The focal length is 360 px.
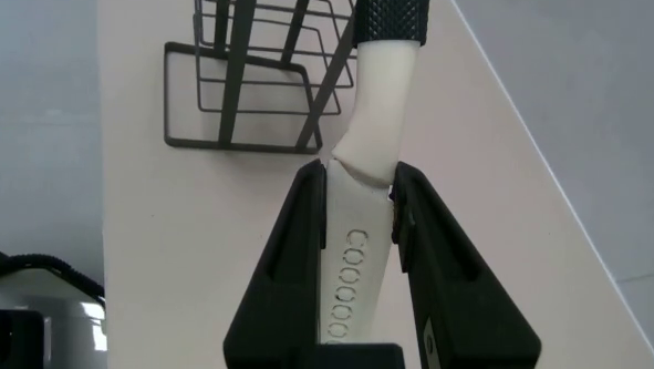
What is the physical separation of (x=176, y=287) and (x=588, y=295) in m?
0.438

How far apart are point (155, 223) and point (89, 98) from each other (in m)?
1.052

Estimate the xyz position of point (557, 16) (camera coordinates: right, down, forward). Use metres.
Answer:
(0.338, -0.247, 0.518)

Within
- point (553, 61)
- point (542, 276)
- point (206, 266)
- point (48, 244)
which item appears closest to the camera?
point (206, 266)

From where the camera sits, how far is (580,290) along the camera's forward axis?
16.02 inches

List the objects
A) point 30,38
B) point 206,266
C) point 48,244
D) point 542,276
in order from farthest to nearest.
point 30,38
point 48,244
point 542,276
point 206,266

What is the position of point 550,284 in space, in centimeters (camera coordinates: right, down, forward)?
(24.9, 11.1, 39.5)

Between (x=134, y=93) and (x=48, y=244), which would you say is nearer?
(x=134, y=93)

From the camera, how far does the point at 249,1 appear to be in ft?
0.658

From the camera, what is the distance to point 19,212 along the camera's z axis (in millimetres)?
917

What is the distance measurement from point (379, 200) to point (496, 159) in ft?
1.282

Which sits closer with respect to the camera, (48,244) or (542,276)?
(542,276)

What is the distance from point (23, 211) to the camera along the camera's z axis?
0.920 m

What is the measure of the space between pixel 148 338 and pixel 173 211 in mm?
95

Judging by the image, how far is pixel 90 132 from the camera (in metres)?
1.057

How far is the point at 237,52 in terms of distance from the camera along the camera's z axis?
0.232 meters

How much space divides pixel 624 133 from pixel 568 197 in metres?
0.108

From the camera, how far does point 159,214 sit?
0.288 meters

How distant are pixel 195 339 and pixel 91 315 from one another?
55.0 centimetres

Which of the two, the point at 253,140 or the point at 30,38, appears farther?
the point at 30,38

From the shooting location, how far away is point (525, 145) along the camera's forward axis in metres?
0.486

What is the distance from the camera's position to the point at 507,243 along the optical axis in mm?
399

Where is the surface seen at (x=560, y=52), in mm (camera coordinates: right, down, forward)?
(343, -194, 519)
